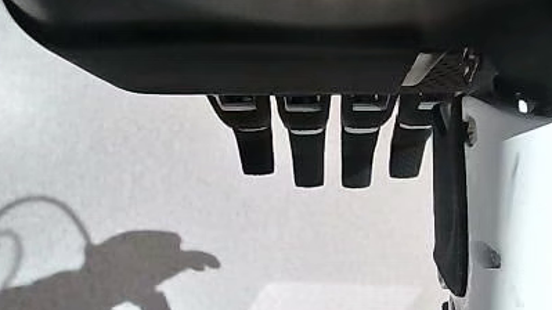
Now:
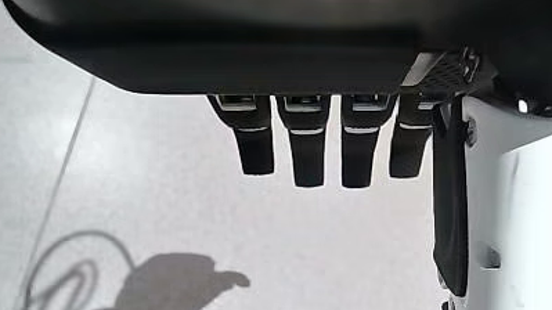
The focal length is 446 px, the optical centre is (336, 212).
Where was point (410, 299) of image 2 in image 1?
[315, 214]
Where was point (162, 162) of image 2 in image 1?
[44, 95]
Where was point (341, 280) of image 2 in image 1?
[246, 201]
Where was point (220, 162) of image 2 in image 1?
[108, 92]
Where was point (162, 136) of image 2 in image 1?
[40, 68]
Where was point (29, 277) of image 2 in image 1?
out of view
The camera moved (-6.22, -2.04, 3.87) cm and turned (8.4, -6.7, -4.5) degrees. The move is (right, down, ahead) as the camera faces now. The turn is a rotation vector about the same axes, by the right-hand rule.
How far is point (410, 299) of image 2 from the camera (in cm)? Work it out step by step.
Same point in image 1: (315, 214)
Lens distortion: small
With the camera's turn undone = (315, 214) rotated by (-8.4, 6.7, 4.5) degrees = (365, 280)
Disparity in x = 365 - 410 = -45 px
Pixels from centre = 365 - 336 = 29 px
Depth = (focal length * move right - pixels from centre * move ahead) / disparity = (446 * (-6.22) - 29 * 3.87) / (-45) = (-2774.12 - 112.23) / (-45) = -2886.35 / (-45) = 64.1 cm
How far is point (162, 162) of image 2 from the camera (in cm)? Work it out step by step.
Same point in image 1: (44, 95)
Lens distortion: small
With the camera's turn undone = (44, 95) rotated by (-8.4, 6.7, 4.5) degrees = (127, 150)
Disparity in x = 127 - 162 = -35 px
Pixels from centre = 127 - 336 = -209 px
Depth = (focal length * move right - pixels from centre * move ahead) / disparity = (446 * (-6.22) - (-209) * 3.87) / (-35) = (-2774.12 - (-808.83)) / (-35) = -1965.29 / (-35) = 56.2 cm
